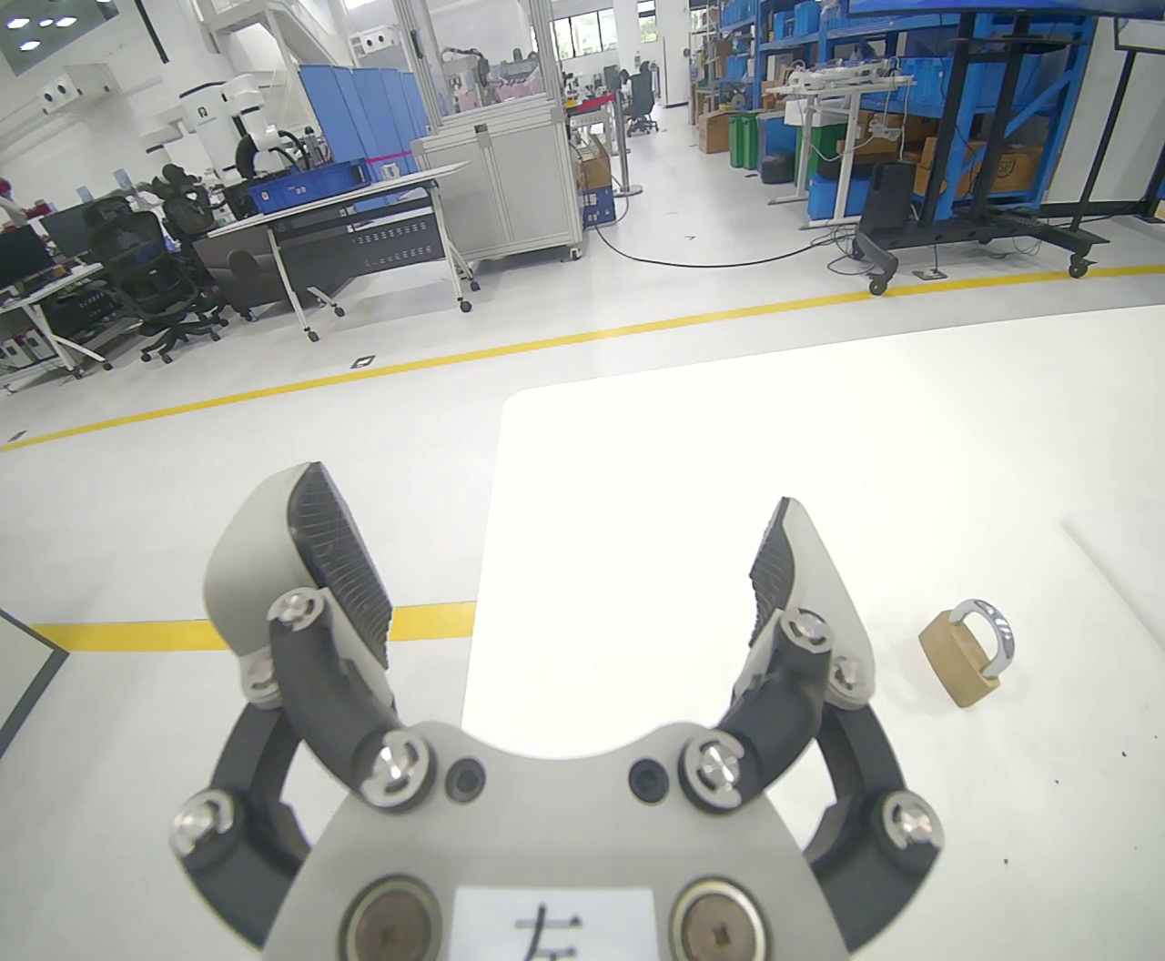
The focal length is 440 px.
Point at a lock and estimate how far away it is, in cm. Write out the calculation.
Pixel: (965, 653)
Edges: (946, 611), (997, 687)
Size in pixels = √((997 − 946)² + (687 − 611)²) = 92 px
Real size ≈ 4.4 cm
Distance = focal length × real size / size in pixels = 440 × 4.4 / 92 = 21.0 cm
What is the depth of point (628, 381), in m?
0.50
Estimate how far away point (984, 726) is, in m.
0.22
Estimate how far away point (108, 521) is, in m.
1.77
